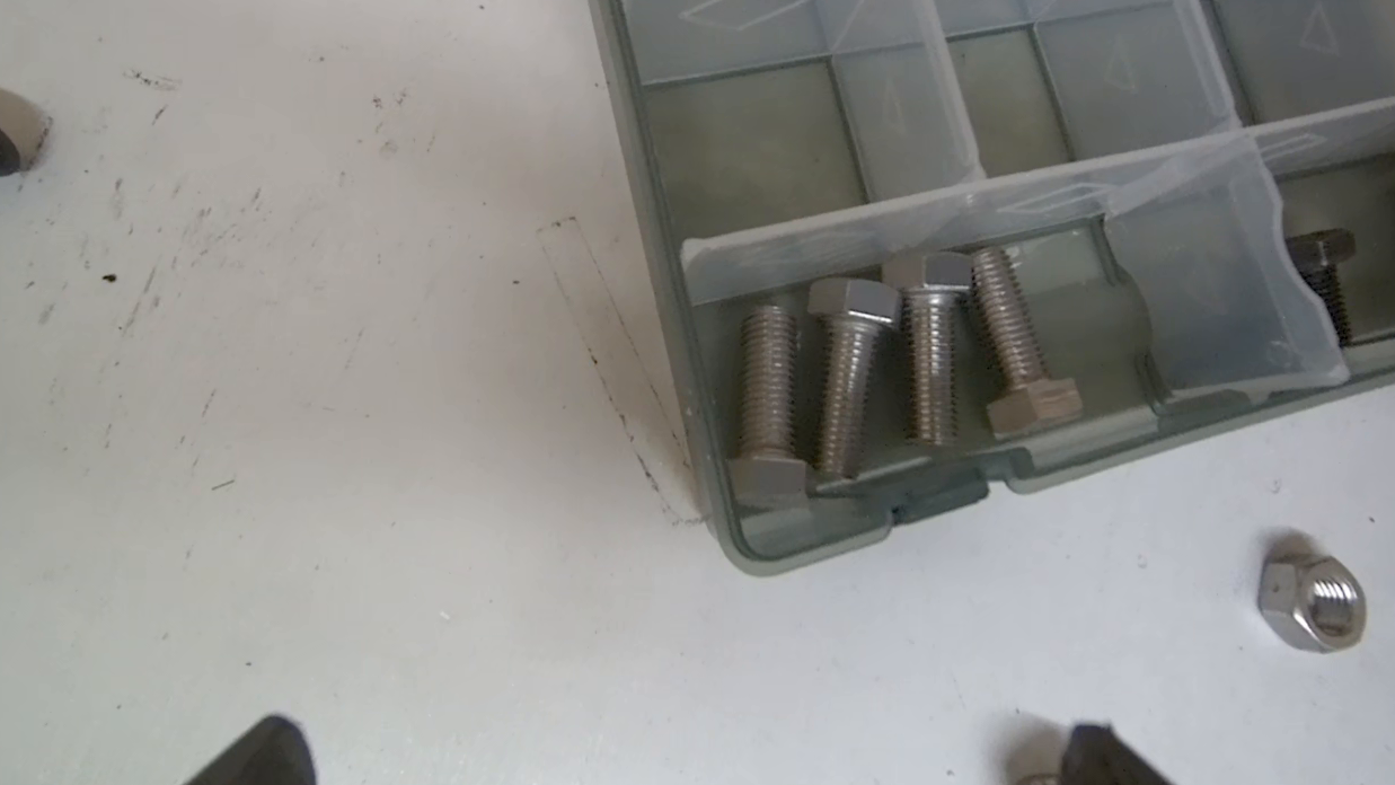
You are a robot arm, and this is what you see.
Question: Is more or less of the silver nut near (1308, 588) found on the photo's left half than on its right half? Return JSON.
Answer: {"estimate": "less"}

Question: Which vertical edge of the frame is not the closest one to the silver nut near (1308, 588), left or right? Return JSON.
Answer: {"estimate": "left"}

